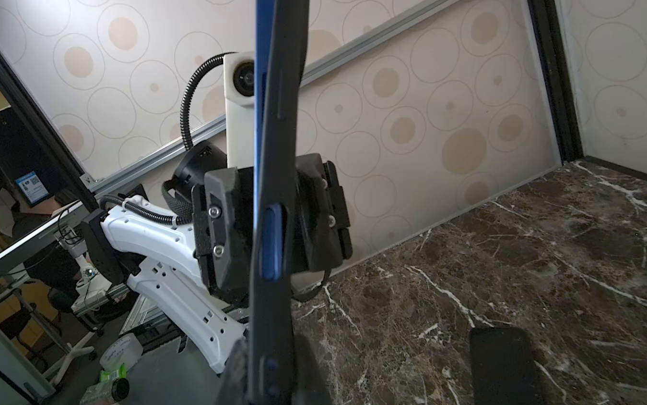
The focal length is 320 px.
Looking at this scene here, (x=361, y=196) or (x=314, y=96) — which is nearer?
(x=314, y=96)

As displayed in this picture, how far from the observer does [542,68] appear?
2.486 feet

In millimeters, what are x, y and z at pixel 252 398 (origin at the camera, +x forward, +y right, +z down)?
(72, -16, 39)

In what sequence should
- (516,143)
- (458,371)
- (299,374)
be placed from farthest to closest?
1. (516,143)
2. (458,371)
3. (299,374)

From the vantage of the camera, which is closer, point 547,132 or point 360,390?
point 360,390

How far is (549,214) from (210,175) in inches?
27.84

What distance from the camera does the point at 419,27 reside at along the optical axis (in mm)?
683

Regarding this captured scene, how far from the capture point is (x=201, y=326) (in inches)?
18.58

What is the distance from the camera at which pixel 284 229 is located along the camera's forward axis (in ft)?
0.277

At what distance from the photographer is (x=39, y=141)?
58.2cm

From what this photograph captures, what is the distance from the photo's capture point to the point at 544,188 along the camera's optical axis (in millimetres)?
756

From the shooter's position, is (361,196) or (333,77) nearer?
(333,77)

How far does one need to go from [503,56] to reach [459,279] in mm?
456

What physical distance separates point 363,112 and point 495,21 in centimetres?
31.7

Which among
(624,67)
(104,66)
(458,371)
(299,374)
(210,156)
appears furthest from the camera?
(624,67)

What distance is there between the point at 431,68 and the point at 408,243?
363 mm

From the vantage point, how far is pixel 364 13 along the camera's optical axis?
650mm

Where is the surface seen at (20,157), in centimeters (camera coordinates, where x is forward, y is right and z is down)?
(68.2, -74.8, -10.0)

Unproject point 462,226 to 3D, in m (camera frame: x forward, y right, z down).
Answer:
(0.763, 0.292, 0.044)

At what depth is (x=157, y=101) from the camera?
0.629 meters

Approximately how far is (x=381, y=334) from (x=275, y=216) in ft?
1.928

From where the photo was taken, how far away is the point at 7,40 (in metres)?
0.522

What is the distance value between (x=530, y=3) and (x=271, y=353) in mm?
860
